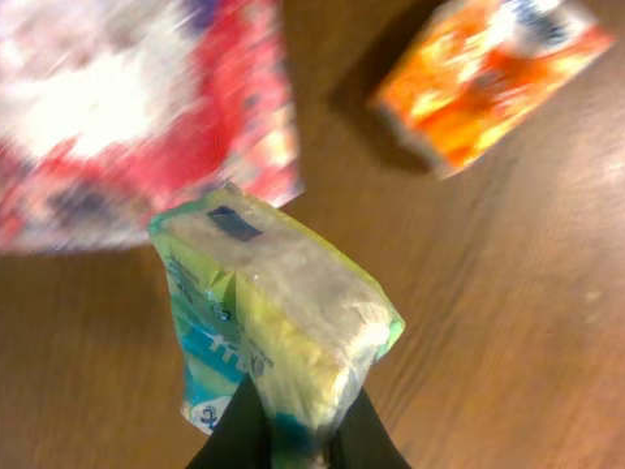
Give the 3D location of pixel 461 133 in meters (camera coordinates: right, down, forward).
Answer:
(0.061, -0.042, 0.177)

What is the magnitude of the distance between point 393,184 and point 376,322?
0.444 feet

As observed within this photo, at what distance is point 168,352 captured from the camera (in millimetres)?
223

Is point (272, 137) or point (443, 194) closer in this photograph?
point (272, 137)

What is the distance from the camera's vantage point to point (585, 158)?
199 millimetres

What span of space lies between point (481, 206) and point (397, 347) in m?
0.081

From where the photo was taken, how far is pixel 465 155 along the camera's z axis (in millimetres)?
178

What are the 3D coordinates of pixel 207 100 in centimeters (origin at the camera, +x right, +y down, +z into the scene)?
(-3.6, -4.5, 14.2)

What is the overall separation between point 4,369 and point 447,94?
10.59 inches

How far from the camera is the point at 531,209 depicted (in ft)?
0.670

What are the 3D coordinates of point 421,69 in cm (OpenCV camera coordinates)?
(4.4, -6.7, 17.3)

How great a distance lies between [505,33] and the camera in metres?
0.173

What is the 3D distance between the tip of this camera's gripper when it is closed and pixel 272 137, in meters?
0.088

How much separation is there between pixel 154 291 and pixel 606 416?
243 mm

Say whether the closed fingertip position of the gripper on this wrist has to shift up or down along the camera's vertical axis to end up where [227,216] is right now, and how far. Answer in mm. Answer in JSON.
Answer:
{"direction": "up", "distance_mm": 38}

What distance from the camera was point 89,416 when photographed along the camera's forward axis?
0.232m

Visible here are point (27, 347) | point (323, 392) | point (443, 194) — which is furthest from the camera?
point (27, 347)

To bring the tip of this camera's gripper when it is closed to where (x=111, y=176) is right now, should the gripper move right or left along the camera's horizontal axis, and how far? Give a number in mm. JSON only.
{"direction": "left", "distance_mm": 69}

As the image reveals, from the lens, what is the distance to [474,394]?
0.223m

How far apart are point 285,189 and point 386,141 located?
69 mm

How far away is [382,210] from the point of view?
20.6cm

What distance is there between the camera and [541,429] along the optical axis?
22.6 centimetres

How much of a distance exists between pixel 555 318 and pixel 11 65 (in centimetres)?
25.5

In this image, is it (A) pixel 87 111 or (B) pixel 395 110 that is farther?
(B) pixel 395 110

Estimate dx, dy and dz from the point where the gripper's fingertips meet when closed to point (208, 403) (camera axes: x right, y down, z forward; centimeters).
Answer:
(-2.2, 0.8, 1.1)

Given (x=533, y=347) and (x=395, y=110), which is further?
(x=533, y=347)

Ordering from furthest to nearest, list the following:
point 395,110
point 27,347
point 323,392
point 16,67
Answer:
point 27,347 → point 395,110 → point 16,67 → point 323,392
